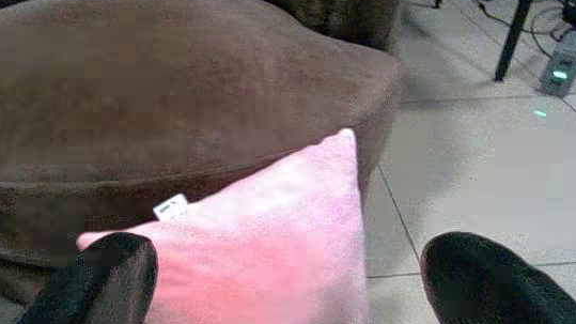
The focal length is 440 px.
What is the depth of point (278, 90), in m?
0.495
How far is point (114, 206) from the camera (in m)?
0.468
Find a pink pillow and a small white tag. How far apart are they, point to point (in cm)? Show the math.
Pink pillow: pixel (259, 319), depth ~ 41.8 cm
Small white tag: pixel (168, 210), depth ~ 41.4 cm
Offset in the image plane ~ 13.4 cm
Depth offset = 41.8 - 41.4 = 0.4 cm
Distance = sqrt(offset in the image plane**2 + depth offset**2) = sqrt(13.4**2 + 0.4**2) = 13.4 cm
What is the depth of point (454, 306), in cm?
8.9
